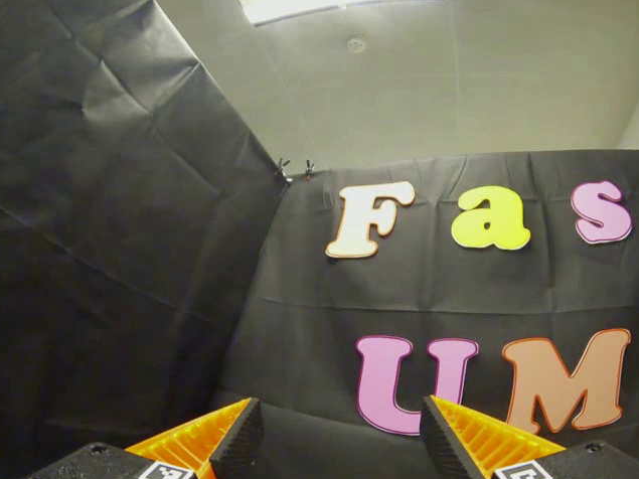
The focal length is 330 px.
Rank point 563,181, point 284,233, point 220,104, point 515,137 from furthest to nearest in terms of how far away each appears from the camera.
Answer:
1. point 515,137
2. point 284,233
3. point 220,104
4. point 563,181

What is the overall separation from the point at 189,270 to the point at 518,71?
1739 millimetres

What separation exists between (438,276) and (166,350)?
746 mm

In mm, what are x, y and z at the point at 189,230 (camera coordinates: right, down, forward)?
(-362, -27, 838)

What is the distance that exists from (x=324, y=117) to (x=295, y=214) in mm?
851

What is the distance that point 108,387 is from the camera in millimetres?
526

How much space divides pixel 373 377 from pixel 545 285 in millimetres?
503

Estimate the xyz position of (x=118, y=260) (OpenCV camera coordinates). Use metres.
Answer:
(-0.454, 0.050, 0.616)

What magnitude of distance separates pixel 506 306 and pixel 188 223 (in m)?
0.862

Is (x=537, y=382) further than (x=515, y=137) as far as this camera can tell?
No

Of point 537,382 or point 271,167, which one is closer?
point 537,382

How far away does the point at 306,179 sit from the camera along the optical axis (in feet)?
4.239

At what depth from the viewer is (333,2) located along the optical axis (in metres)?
1.075

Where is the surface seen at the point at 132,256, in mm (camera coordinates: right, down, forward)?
(-438, 42, 654)

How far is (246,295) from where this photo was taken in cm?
105.5

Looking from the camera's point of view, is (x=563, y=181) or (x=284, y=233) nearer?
(x=563, y=181)

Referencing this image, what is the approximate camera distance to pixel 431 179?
984 millimetres

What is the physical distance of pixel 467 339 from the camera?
65.6cm

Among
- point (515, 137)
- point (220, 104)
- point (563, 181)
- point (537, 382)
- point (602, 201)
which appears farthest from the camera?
point (515, 137)

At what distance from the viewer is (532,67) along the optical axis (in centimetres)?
111.5

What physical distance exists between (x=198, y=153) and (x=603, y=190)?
1.220 m

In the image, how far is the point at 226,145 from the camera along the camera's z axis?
3.248 ft

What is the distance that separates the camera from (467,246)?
0.792 meters
